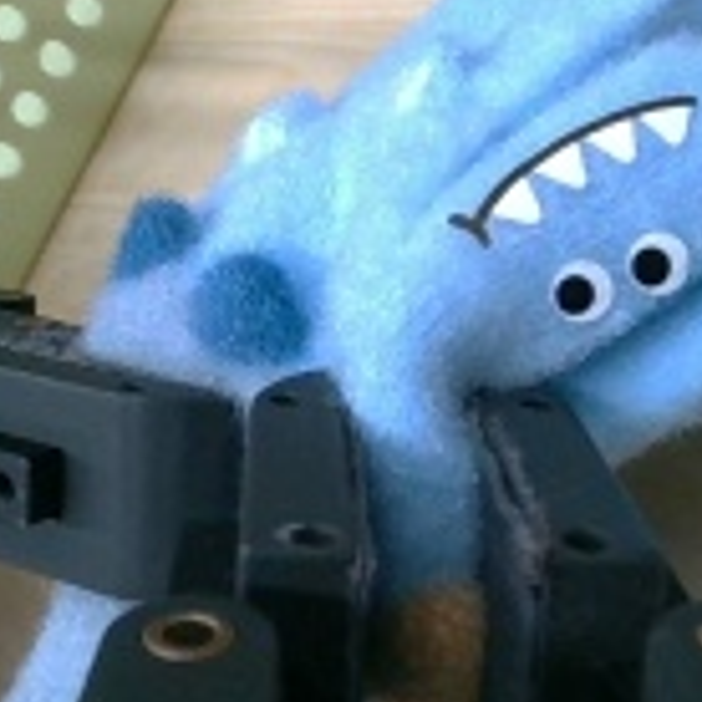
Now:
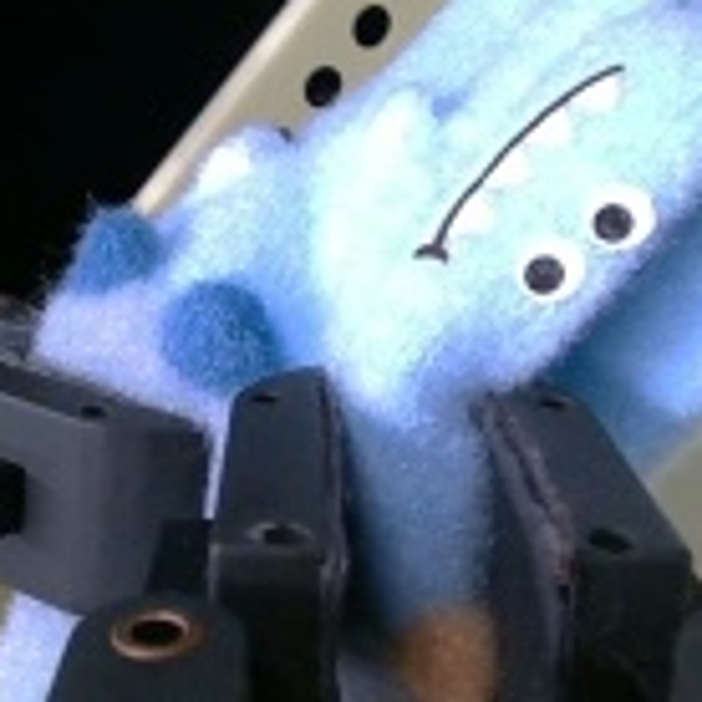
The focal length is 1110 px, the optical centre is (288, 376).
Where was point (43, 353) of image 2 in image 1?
moved
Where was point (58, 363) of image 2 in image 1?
moved
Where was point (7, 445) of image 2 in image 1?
moved
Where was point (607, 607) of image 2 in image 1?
on the gripper
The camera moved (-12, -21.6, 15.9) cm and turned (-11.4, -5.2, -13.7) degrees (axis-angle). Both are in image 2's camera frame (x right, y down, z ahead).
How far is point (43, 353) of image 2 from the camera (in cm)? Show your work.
Match in image 1: it moved, so can't triangulate
Depth ~ 13.2 cm
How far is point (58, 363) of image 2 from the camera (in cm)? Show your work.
Match in image 1: it moved, so can't triangulate
Depth ~ 13.0 cm
